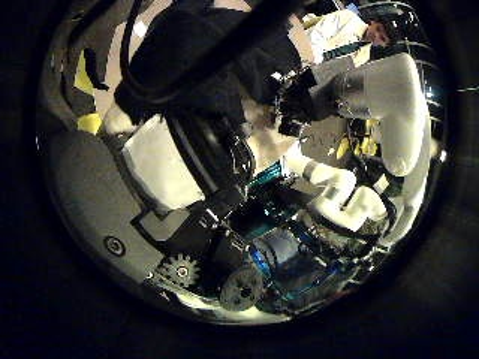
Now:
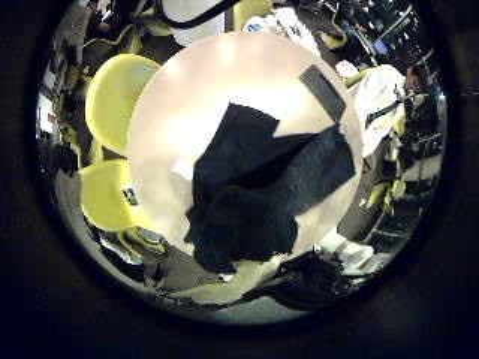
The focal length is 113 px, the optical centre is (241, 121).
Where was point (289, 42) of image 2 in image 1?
out of view
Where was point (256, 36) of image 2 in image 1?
out of view
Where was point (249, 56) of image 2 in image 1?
out of view
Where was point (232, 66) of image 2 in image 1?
out of view
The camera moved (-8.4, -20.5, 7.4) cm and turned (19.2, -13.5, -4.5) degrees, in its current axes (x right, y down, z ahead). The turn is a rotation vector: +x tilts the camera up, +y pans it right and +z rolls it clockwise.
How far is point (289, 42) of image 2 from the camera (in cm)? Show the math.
Same point in image 1: out of view, so can't triangulate
Depth ≈ 39.4 cm
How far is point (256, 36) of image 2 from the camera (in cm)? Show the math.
Same point in image 1: out of view, so can't triangulate
Depth ≈ 37.5 cm
